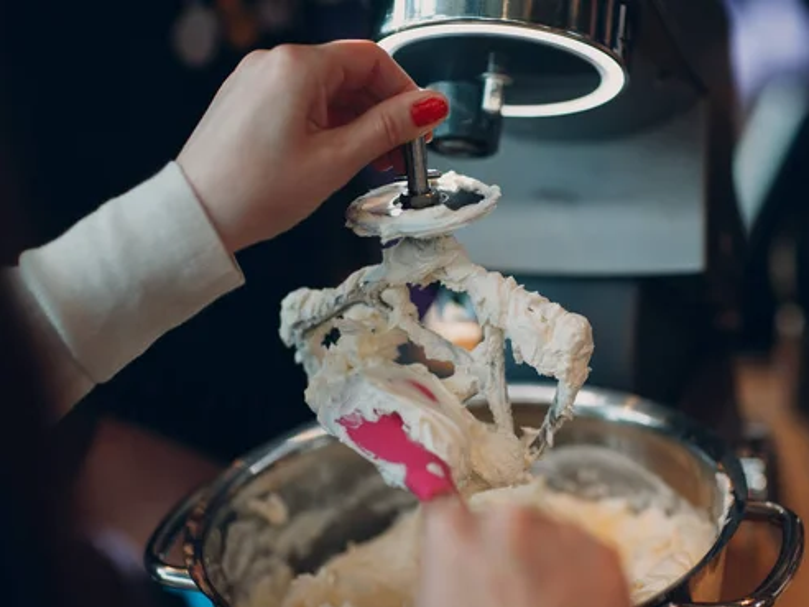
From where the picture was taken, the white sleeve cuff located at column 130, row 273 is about 60.4 centimeters away.
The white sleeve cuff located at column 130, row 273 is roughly 8.0 centimeters across.
